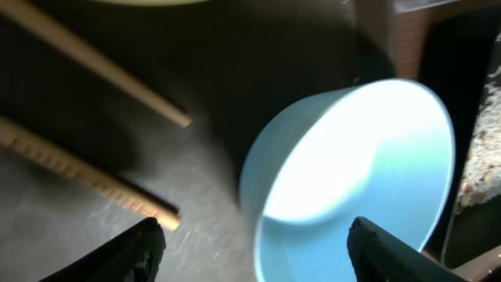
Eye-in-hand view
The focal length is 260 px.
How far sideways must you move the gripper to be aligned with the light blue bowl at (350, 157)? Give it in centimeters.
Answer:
Right: 6.2 cm
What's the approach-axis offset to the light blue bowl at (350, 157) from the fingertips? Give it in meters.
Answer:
About 0.068 m
